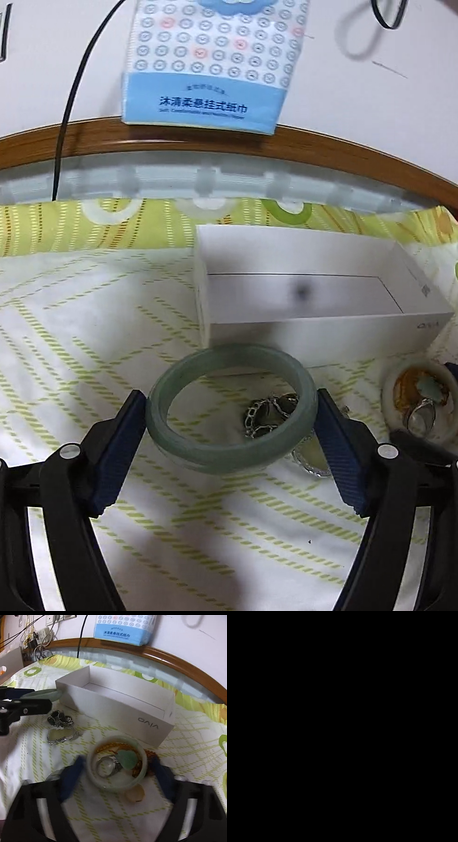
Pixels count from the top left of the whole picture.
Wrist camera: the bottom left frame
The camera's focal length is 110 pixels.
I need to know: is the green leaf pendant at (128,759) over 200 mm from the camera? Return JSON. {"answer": false}
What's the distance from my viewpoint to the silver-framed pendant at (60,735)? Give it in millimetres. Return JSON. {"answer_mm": 134}
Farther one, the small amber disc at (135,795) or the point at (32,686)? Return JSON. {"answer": "point at (32,686)"}
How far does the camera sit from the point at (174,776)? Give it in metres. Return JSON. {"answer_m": 0.071}
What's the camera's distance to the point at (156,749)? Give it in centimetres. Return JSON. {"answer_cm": 13.7}
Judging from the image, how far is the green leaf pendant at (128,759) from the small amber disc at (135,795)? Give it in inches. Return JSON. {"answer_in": 1.6}
